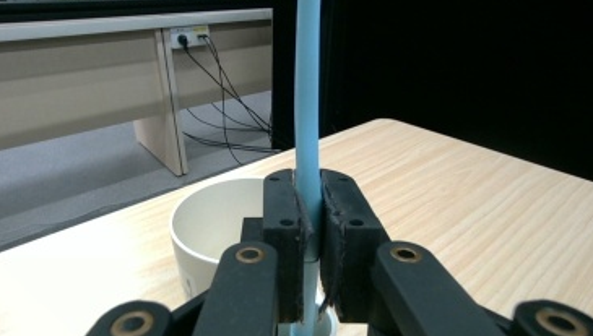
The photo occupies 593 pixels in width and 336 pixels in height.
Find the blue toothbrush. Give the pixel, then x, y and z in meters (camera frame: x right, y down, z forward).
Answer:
(307, 101), at (0.003, -0.017, 0.093)

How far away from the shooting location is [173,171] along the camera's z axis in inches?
67.55

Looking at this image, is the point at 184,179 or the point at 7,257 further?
the point at 184,179

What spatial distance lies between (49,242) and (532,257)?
15.98 inches

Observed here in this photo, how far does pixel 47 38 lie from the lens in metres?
1.141

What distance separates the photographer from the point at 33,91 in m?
1.184

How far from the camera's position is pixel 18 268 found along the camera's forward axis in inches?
10.44

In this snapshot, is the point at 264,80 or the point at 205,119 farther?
the point at 205,119

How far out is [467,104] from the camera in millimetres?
1081

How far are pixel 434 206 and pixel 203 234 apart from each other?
24.4cm

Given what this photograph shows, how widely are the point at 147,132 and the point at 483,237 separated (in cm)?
184.4

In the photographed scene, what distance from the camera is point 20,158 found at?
1.860 metres

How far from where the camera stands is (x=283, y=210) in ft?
0.282

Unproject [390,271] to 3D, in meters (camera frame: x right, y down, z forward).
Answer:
(0.017, 0.019, 0.066)

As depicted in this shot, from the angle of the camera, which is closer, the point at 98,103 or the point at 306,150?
the point at 306,150

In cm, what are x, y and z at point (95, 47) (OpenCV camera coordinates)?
(-73.5, -43.9, 125.0)

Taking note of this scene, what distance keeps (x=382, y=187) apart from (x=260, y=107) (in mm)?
1652

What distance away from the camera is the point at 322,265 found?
0.315ft
